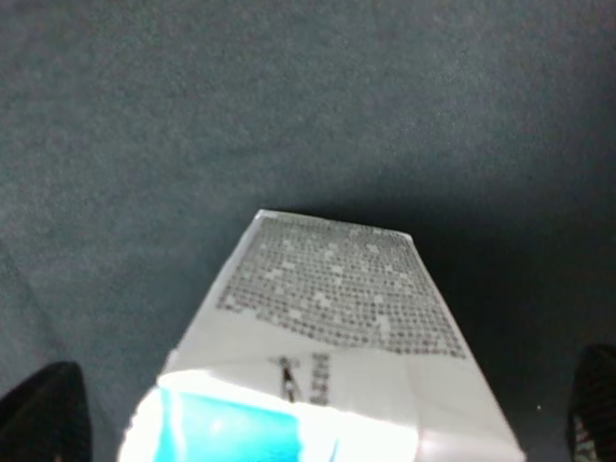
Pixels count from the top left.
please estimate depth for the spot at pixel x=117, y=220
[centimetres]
roughly 17.7 cm
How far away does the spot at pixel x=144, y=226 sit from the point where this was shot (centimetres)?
roughly 17.8 cm
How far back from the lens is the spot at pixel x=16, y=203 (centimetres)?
roughly 17.6 cm
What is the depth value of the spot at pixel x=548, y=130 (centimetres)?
roughly 17.3 cm
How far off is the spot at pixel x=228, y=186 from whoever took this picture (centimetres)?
roughly 17.5 cm
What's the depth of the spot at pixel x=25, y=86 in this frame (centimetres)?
roughly 17.0 cm
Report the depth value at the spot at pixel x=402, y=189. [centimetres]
roughly 17.5 cm
